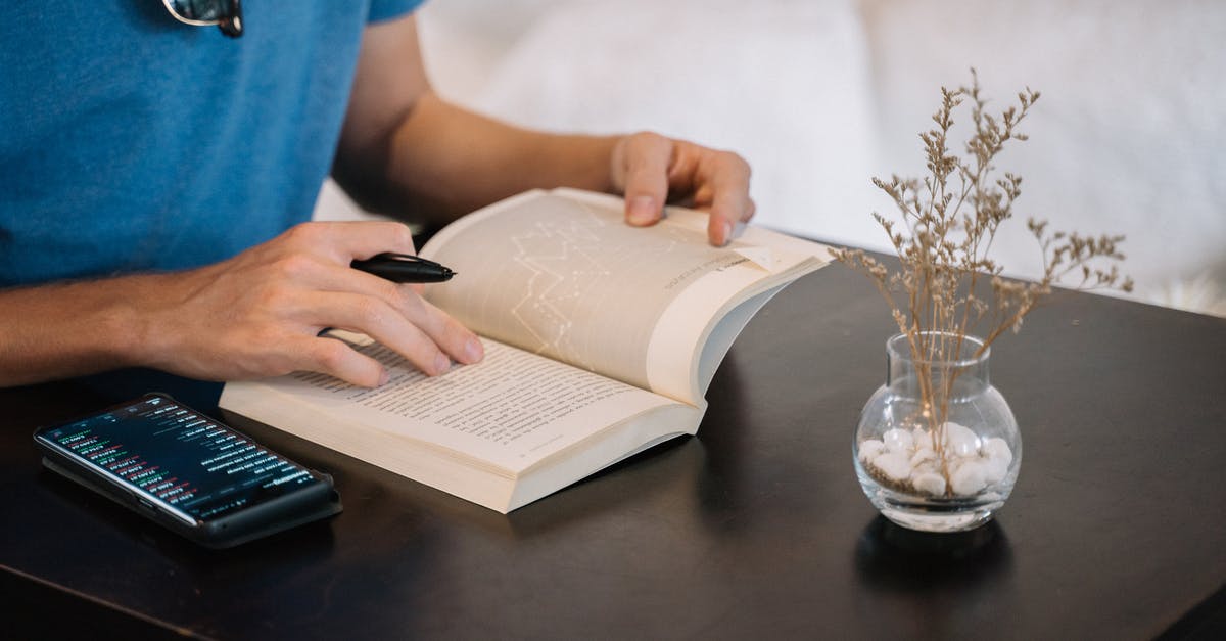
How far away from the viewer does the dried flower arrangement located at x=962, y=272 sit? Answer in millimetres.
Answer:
741 mm
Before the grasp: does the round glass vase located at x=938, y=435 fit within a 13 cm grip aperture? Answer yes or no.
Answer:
yes
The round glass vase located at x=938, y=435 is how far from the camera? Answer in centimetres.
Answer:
74.1 cm
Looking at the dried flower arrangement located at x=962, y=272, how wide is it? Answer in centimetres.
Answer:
11.6 cm
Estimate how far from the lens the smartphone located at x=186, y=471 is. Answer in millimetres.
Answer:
782 mm
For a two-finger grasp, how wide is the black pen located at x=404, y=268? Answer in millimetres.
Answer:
13 mm
